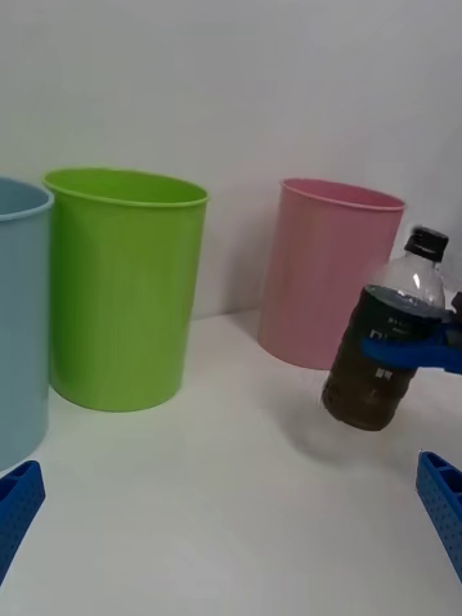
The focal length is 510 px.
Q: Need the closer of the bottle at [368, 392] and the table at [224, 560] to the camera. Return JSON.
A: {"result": "table"}
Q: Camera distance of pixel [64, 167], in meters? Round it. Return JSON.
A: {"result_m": 0.51}
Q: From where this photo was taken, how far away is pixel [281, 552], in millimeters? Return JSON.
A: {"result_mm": 366}
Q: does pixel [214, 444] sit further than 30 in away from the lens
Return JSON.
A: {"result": false}
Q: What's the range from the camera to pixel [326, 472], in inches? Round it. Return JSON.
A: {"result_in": 18}
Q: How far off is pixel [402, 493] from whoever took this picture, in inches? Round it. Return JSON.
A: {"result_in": 18}
